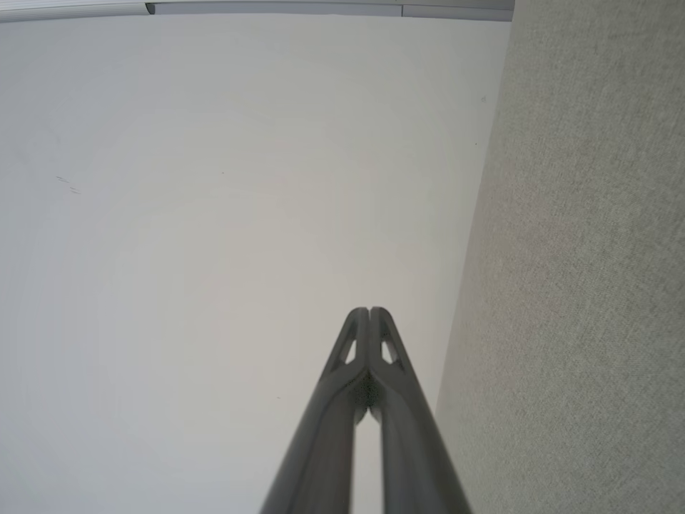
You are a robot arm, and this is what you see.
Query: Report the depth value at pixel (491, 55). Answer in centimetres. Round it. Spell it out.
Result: forty-nine centimetres
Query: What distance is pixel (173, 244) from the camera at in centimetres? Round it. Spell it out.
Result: fifty-eight centimetres
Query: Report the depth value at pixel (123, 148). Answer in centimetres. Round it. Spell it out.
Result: fifty-three centimetres
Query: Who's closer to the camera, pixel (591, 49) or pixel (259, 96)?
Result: pixel (591, 49)
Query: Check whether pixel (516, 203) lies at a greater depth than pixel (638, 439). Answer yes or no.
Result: yes
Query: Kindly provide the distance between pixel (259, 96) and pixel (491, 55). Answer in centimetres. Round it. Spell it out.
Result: thirty-four centimetres
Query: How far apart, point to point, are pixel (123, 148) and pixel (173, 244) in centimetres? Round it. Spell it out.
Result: sixteen centimetres
